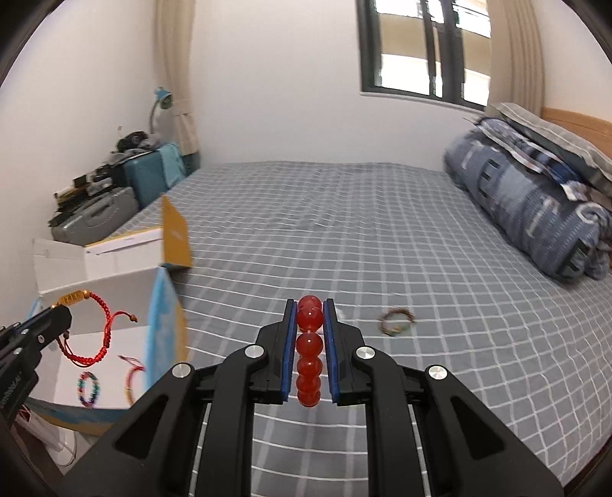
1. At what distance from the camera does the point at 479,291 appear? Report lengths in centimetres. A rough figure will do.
41cm
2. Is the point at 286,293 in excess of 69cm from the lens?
no
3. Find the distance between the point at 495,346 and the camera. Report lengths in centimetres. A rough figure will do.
29cm
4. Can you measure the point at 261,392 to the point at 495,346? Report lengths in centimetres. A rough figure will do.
42cm
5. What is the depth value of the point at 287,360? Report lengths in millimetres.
74mm
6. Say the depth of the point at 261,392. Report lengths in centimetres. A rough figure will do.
6cm
